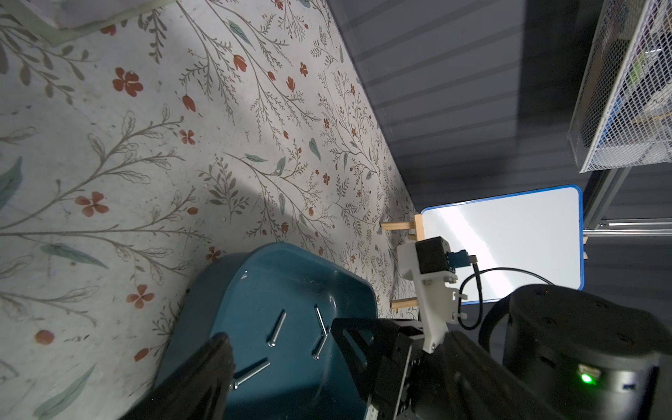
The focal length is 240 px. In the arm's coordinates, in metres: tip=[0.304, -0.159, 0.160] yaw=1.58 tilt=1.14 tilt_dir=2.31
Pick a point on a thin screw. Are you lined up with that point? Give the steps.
Thin screw: pixel (283, 315)
Going straight down, the gripper lands at: (208, 314)
Error right in the image ≈ 0.112 m
Error up in the image ≈ -0.027 m
Image right, in the arm's axes = (cos(yaw), sin(yaw)) = (cos(1.58), sin(1.58)) = (-0.009, 1.000)
Image up, in the arm's axes = (-sin(yaw), cos(yaw)) = (-1.000, -0.009)
Move = error right * image right + error up * image up = 0.112 * (-0.009, 1.000) + (-0.027) * (-1.000, -0.009) = (0.026, 0.112) m
Target = tip + move = (0.304, -0.159) + (0.026, 0.112) = (0.330, -0.047) m
Length of the move = sqrt(0.026^2 + 0.112^2) = 0.115 m
Lined up (within 0.02 m)? 0.115 >= 0.02, so no
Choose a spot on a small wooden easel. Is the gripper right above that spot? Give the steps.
Small wooden easel: pixel (409, 225)
Going straight down, the gripper lands at: (208, 314)
Error right in the image ≈ 0.407 m
Error up in the image ≈ 0.091 m
Image right, in the arm's axes = (cos(yaw), sin(yaw)) = (cos(1.58), sin(1.58)) = (-0.009, 1.000)
Image up, in the arm's axes = (-sin(yaw), cos(yaw)) = (-1.000, -0.009)
Move = error right * image right + error up * image up = 0.407 * (-0.009, 1.000) + 0.091 * (-1.000, -0.009) = (-0.095, 0.406) m
Target = tip + move = (0.304, -0.159) + (-0.095, 0.406) = (0.209, 0.247) m
Length of the move = sqrt((-0.095)^2 + 0.406^2) = 0.417 m
Lined up (within 0.02 m)? 0.417 >= 0.02, so no
